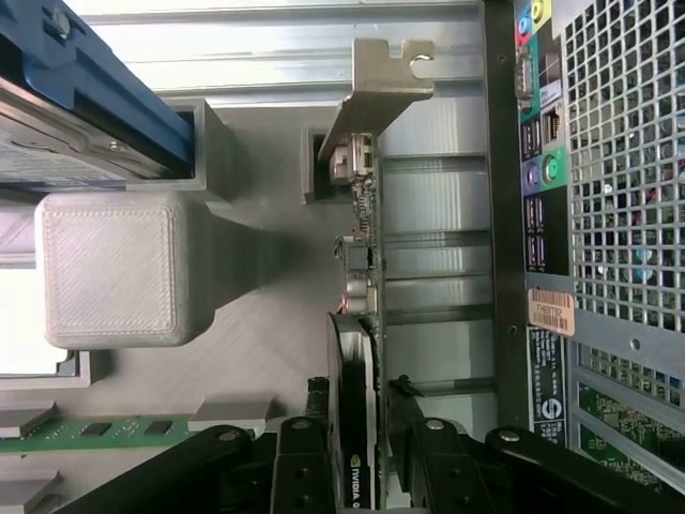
Prompt: Tell me the distance from the viewpoint to the surface at column 279, row 260.
Response: 8.5 inches.

Prompt: Estimate how far from the lens the surface at column 241, row 75 is.
Response: 8.5 inches.

Prompt: Can you tell how far the surface at column 590, row 339 is from the camera?
Response: 6.2 inches.

Prompt: The surface at column 289, row 444 is less than 7 inches from camera, true? Reply YES or NO.
Response: YES.

Prompt: Depth difference? the surface at column 217, row 333 vs. the surface at column 508, row 481.
Response: 4.9 inches.

Prompt: Give the 3D distance separating the surface at column 241, row 75 and the surface at column 279, row 260.
Response: 3.8 inches.

Prompt: Estimate how far the surface at column 501, row 326 lies from the surface at column 289, row 444 in the physical scene.
Response: 5.8 inches.

